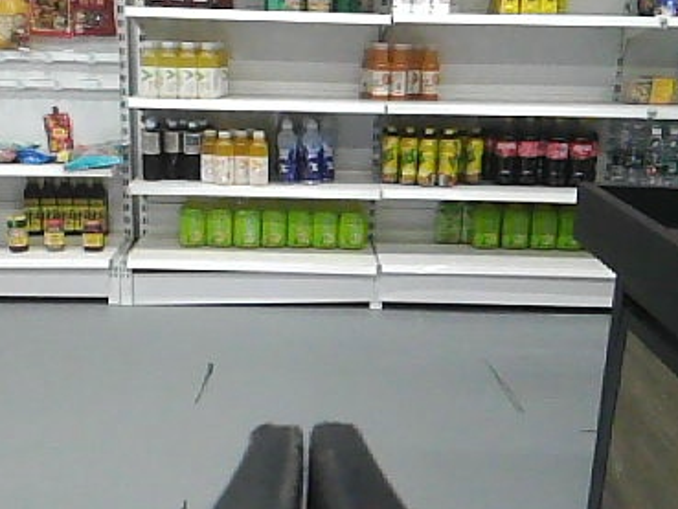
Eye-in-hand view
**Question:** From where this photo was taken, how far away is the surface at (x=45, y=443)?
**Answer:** 211.8 centimeters

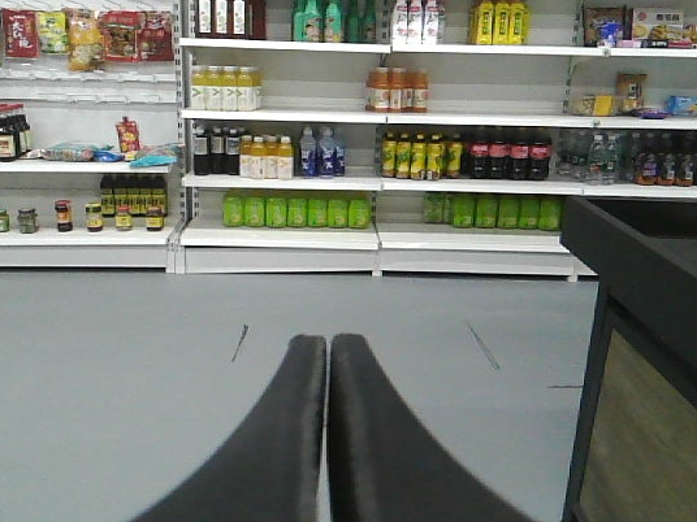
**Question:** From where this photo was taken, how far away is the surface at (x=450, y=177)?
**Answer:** 293.5 centimeters

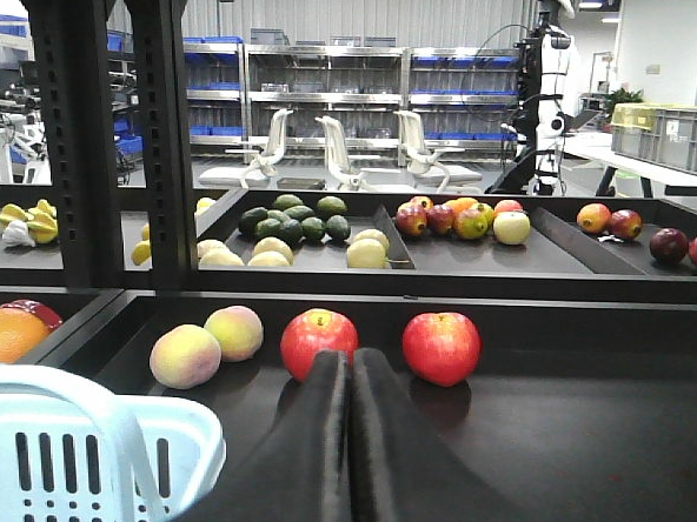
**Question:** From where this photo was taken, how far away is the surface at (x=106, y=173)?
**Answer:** 86.3 centimeters

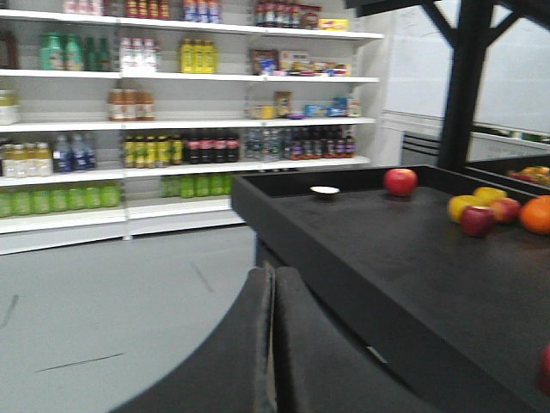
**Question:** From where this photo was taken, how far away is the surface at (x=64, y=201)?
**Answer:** 263.1 centimeters

